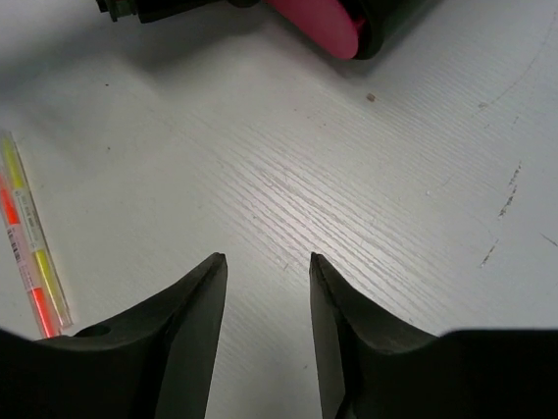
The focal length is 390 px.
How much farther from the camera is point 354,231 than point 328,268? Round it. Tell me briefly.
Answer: The additional distance from the camera to point 354,231, beyond point 328,268, is 4 inches.
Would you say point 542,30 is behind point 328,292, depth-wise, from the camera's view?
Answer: Yes
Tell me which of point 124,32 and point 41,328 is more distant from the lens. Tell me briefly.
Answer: Of point 124,32 and point 41,328, the one with the larger depth is point 124,32.
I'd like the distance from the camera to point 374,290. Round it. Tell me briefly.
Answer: The range from the camera to point 374,290 is 9 inches.
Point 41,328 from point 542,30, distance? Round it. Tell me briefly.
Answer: The distance separating point 41,328 and point 542,30 is roughly 15 inches.
